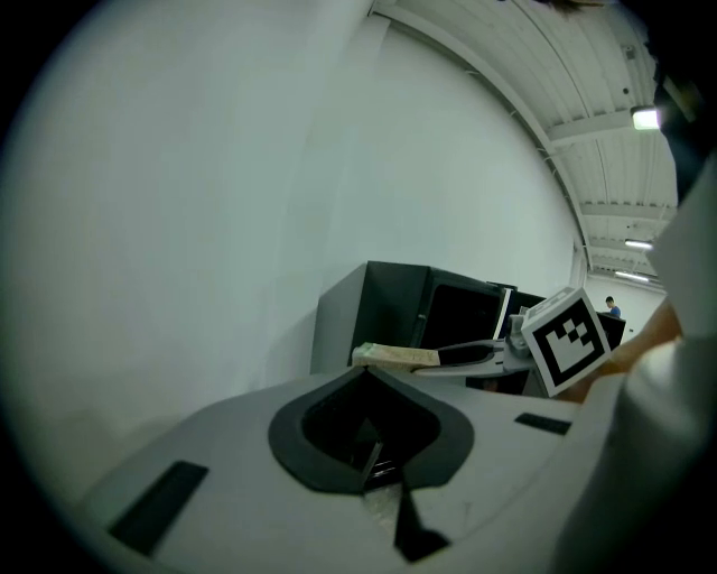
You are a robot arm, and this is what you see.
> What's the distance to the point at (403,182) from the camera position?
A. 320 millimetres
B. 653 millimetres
B
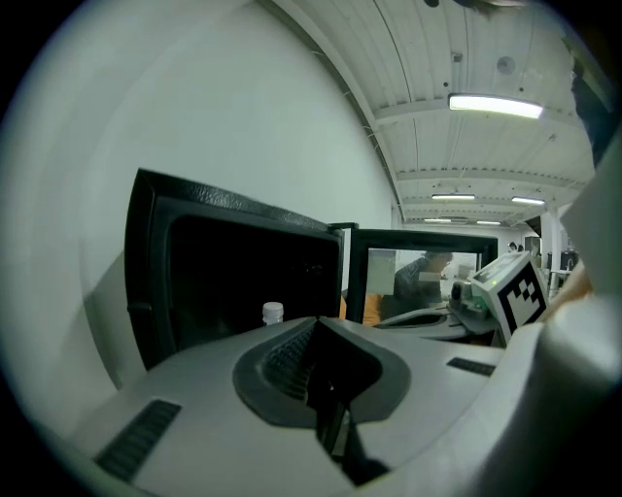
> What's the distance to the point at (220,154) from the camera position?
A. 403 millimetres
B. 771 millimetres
A
